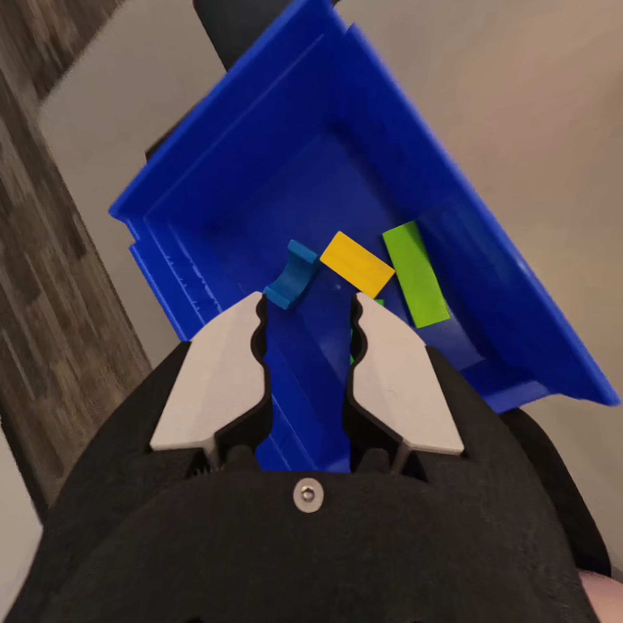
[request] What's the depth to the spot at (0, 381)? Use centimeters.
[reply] The spot at (0, 381) lies at roughly 174.6 centimetres from the camera.
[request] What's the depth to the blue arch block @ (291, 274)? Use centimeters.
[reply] The blue arch block @ (291, 274) lies at roughly 26.5 centimetres from the camera.
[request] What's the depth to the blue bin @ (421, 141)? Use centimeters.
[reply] The blue bin @ (421, 141) lies at roughly 14.9 centimetres from the camera.
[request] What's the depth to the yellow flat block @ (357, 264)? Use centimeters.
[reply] The yellow flat block @ (357, 264) lies at roughly 22.7 centimetres from the camera.
